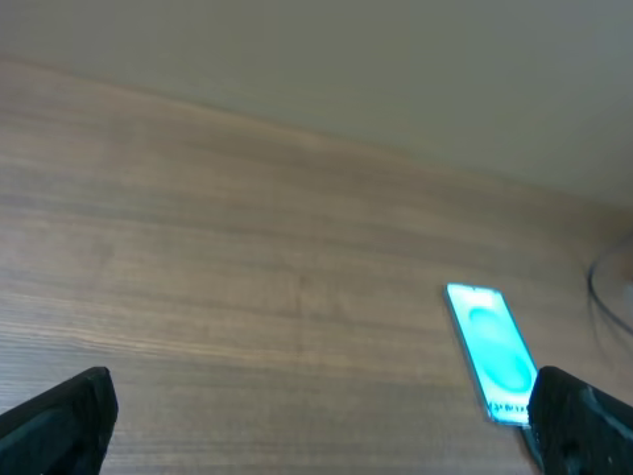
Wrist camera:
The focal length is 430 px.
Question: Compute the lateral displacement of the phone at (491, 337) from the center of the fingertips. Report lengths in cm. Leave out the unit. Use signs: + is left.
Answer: -16.0

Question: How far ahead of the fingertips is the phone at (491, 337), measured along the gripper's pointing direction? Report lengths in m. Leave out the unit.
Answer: 0.260

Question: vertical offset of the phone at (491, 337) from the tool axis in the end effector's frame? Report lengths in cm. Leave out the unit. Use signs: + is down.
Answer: 19.6

